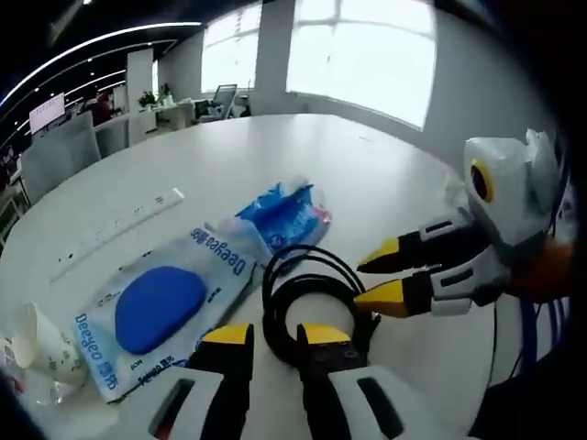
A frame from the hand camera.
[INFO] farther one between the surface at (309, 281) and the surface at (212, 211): the surface at (212, 211)
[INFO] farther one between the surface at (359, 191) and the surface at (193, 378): the surface at (359, 191)
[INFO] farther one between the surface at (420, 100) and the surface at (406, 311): the surface at (420, 100)
